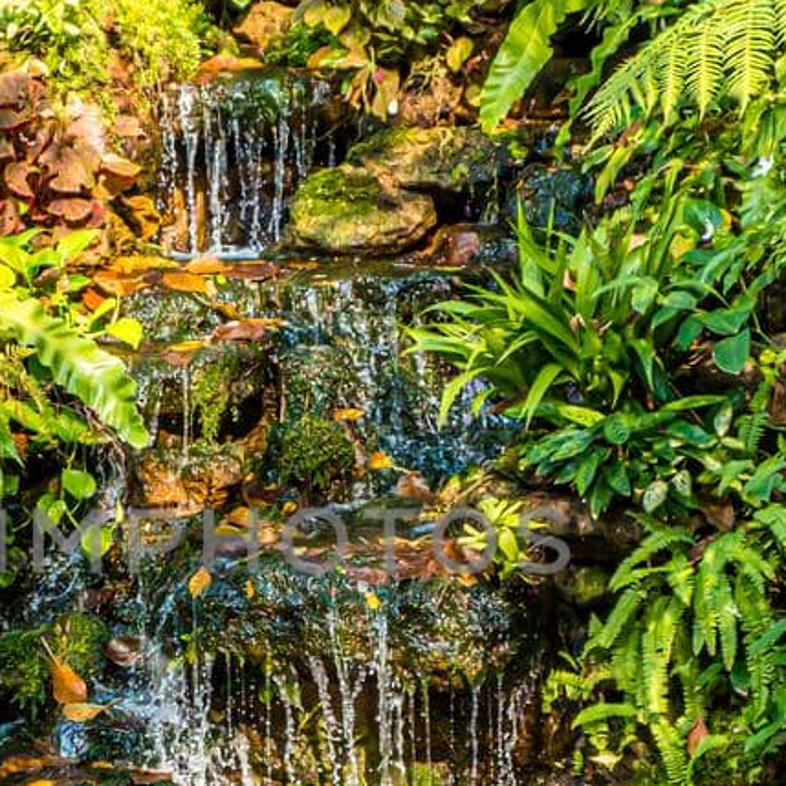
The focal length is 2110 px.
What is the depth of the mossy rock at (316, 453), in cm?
682.0
